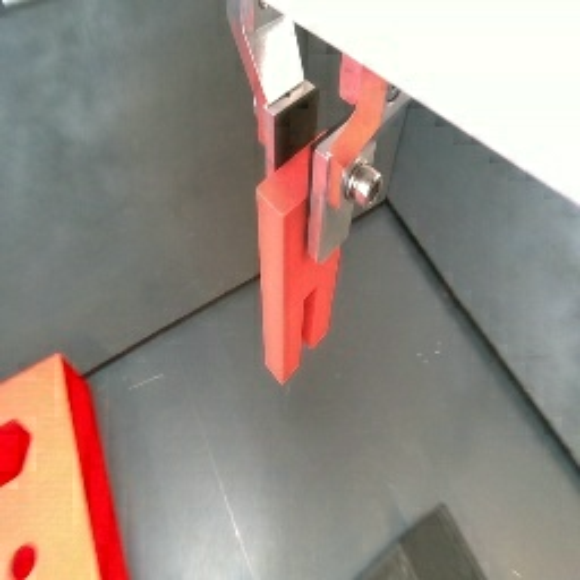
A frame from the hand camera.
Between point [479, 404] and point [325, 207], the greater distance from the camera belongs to point [479, 404].
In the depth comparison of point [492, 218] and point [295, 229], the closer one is point [295, 229].
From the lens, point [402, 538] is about 25.5 centimetres away.
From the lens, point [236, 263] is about 34.0 centimetres away.
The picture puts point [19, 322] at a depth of 28.0 centimetres.
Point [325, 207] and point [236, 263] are 22.0 centimetres apart.
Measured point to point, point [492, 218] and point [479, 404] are 12.8 centimetres apart.
